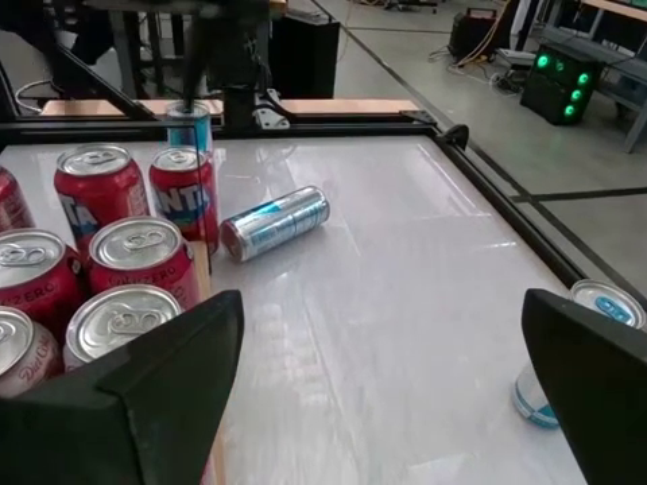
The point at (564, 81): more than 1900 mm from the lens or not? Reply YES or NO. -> YES
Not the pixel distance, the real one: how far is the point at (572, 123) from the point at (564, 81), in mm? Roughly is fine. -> 349 mm
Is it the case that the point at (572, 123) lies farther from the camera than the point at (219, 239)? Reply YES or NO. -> YES
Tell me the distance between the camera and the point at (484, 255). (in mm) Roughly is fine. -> 571 mm
